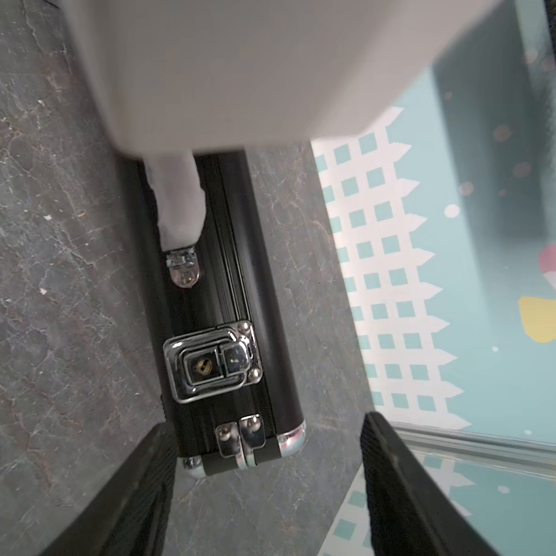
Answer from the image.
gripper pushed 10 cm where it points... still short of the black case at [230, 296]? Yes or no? no
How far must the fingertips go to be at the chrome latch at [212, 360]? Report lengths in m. Looks like 0.054 m.
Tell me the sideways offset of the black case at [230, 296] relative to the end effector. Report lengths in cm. From here, 1.6 cm to the left.
